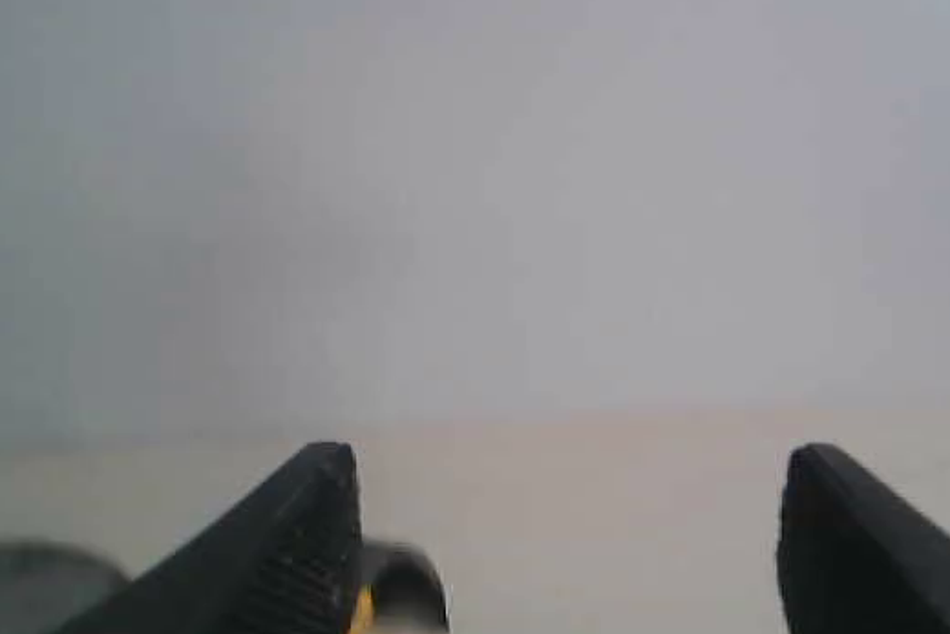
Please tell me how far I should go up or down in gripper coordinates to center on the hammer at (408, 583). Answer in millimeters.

Down by 271 mm.

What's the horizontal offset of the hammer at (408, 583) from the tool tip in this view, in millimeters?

Left by 86 mm.

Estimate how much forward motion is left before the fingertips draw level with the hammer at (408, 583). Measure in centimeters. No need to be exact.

Approx. 31 cm.

